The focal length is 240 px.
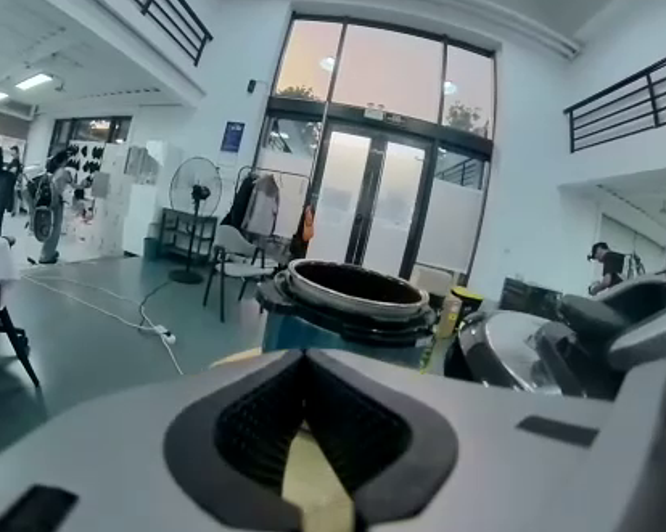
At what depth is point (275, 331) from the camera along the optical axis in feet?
1.039

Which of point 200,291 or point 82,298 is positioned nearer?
point 82,298

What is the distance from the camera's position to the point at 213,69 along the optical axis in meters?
2.745

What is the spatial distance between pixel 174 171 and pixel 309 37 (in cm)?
313.1

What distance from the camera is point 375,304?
0.278 m

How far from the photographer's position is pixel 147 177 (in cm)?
276.8

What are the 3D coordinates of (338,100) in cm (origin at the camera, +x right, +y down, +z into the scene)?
(13.9, -247.1, 315.2)

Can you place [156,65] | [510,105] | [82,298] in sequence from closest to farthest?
1. [82,298]
2. [156,65]
3. [510,105]

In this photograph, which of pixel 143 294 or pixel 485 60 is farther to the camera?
pixel 485 60

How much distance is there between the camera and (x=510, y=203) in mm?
3110

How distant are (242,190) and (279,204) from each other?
60.5 cm

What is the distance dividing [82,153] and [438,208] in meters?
6.872

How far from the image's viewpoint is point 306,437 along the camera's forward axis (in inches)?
12.50

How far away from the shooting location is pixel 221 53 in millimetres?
2689

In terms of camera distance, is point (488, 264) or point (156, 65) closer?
point (156, 65)

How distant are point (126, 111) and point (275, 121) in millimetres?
2895

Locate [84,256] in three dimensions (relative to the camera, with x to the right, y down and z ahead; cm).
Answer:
(-337.0, -1.9, 234.6)

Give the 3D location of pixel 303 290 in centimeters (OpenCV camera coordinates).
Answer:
(-3.7, 3.1, 30.4)

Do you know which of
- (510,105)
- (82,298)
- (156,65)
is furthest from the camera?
(510,105)

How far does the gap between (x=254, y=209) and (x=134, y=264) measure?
173.1 cm

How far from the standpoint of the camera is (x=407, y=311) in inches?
11.61

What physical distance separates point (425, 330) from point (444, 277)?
123.97 inches

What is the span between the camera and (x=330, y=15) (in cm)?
285.5
